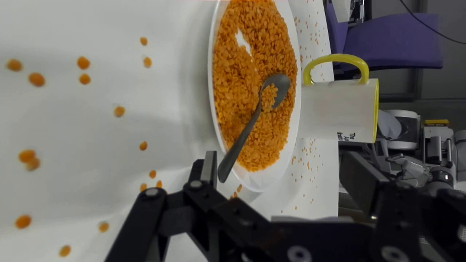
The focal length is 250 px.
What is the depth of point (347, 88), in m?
0.30
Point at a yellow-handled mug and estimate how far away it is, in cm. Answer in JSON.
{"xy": [339, 102], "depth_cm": 29.9}
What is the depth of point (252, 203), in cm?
23.5
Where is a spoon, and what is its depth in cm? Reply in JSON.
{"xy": [279, 79], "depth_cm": 23.4}
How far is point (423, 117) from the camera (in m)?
2.15
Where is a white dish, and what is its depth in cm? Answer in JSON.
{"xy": [256, 180], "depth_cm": 21.1}
